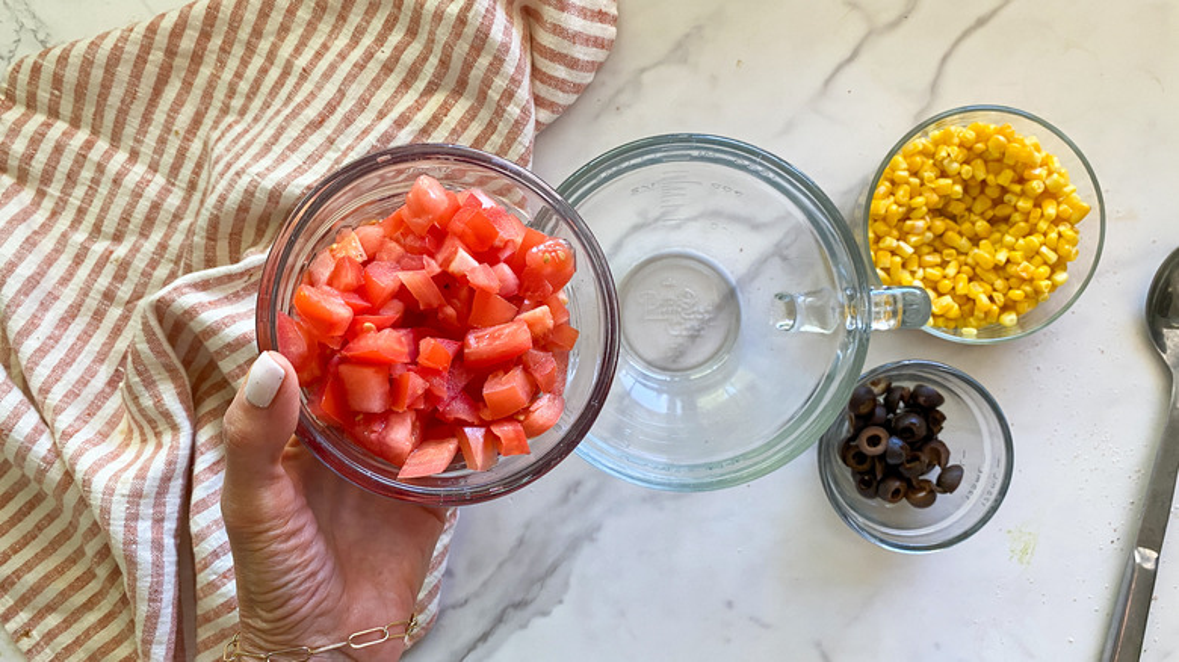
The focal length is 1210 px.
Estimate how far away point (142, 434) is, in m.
0.614
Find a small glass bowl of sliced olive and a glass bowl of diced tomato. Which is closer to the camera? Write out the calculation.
Small glass bowl of sliced olive: at (916, 457), depth ~ 63.1 cm
Glass bowl of diced tomato: at (440, 322), depth ~ 51.1 cm
Depths: 51.1 < 63.1
Answer: glass bowl of diced tomato
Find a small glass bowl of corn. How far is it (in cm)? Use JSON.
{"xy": [984, 221], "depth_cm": 64.8}
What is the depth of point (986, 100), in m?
0.668
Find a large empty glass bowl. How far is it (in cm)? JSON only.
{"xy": [724, 310], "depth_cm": 64.4}
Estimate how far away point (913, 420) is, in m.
0.626
